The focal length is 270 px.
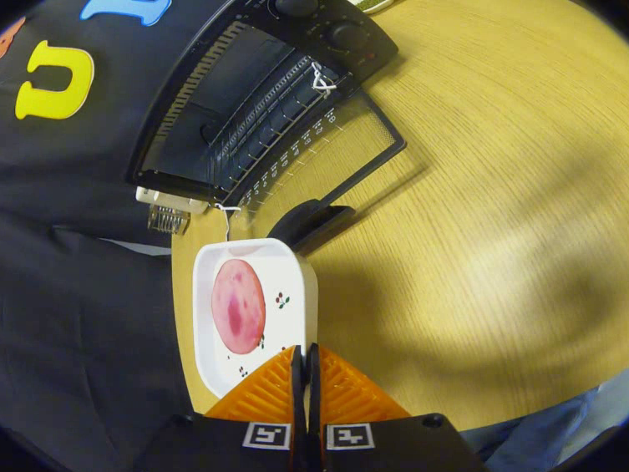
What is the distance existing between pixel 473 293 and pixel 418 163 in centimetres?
12.6

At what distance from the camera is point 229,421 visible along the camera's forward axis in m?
0.062

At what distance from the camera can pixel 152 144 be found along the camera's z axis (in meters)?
0.248

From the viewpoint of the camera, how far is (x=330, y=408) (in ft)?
0.265

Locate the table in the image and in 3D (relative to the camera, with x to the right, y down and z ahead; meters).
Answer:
[524, 185], at (0.144, -0.040, 0.139)

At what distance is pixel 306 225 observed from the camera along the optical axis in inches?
8.98

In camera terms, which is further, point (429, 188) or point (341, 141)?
point (341, 141)

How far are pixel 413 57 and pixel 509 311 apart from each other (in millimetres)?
298

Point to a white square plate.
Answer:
[210,326]

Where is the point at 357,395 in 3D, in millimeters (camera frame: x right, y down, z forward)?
(17, 74, 90)

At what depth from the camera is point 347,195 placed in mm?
251

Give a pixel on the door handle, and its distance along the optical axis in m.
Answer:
(311,220), 0.225 m

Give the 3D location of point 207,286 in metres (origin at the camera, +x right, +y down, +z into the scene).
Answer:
(-0.097, 0.053, 0.226)

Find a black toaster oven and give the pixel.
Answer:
[265, 92]

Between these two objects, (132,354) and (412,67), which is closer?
(412,67)

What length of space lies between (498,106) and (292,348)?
0.251m

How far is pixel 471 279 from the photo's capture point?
0.158m

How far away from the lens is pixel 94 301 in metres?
0.500

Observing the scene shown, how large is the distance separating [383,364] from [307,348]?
3.73 inches

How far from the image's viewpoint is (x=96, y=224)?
807 millimetres
